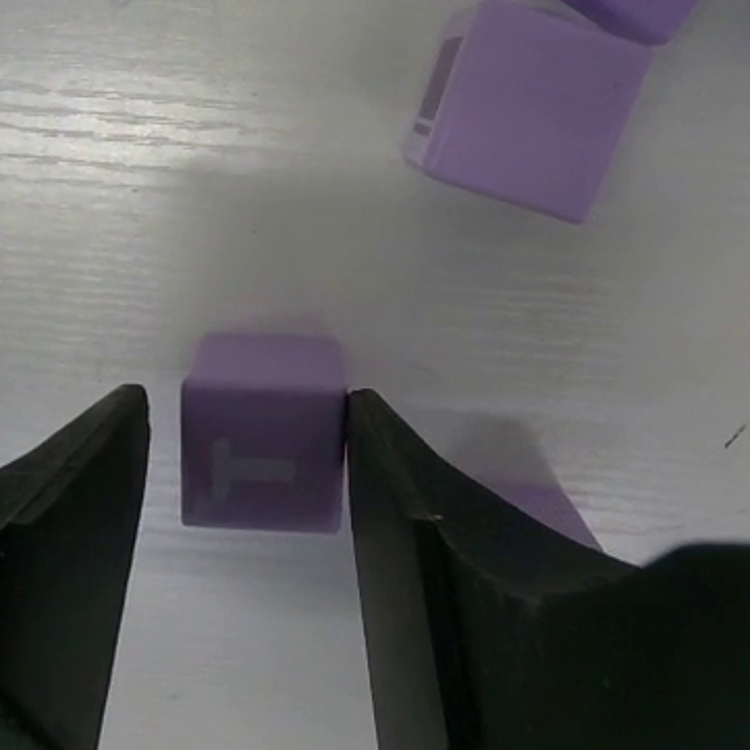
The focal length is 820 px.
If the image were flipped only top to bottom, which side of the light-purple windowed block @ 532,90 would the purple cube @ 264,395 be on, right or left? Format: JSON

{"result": "left"}

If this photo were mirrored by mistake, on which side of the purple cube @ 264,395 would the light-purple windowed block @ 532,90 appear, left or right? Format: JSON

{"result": "left"}

